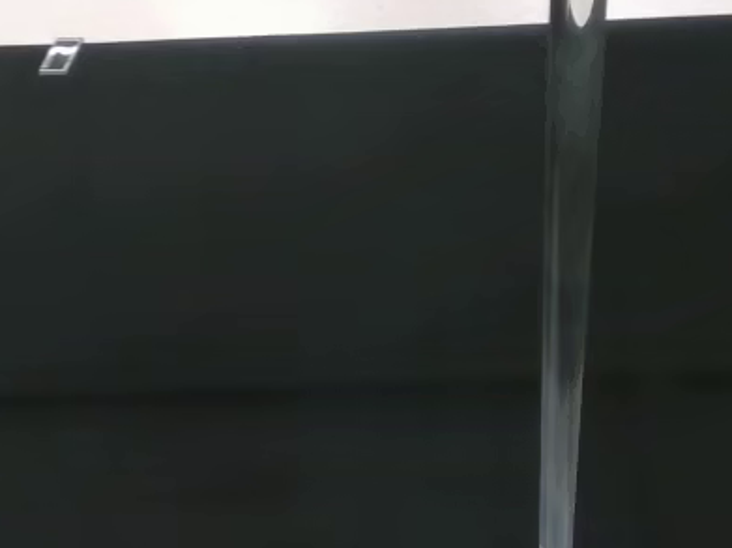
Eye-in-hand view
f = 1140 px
Input: From the camera, how far is the counter near 193,283? In millimetres, please. Just the number.
Output: 609
Input: Along the viewing direction, how far away is the spot at 281,401? In millimetres, please. Just the number.
Output: 538
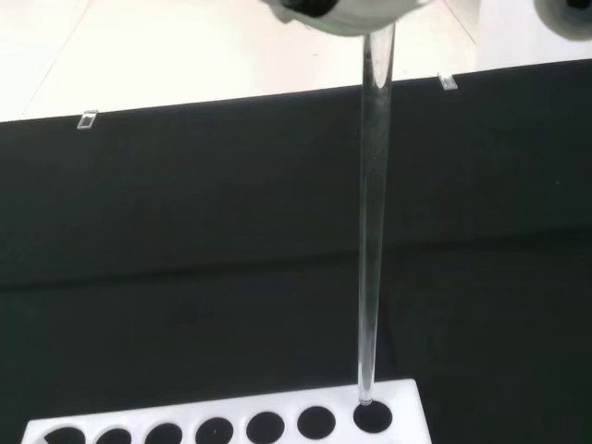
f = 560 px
Input: From the camera, how far is the spot at 159,383? In millimetres, please. Just the number.
Output: 458
Input: Along the viewing direction, how far away is the spot at 433,44? In millimetres, please. Just the number.
Output: 2742
